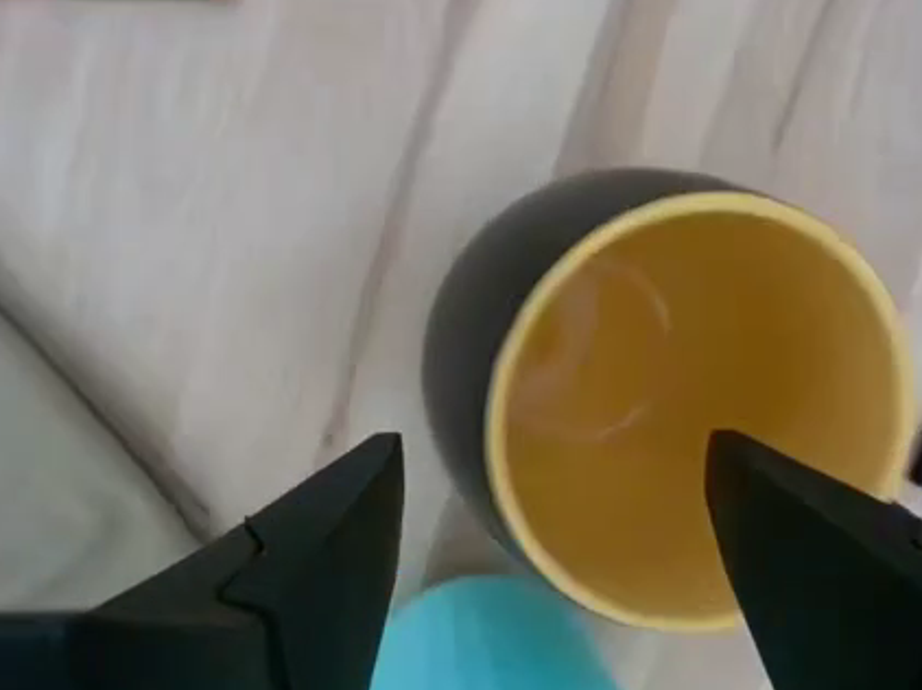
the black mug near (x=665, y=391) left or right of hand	Right
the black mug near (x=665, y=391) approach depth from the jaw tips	121mm
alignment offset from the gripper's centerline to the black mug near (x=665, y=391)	Right: 46mm, down: 40mm
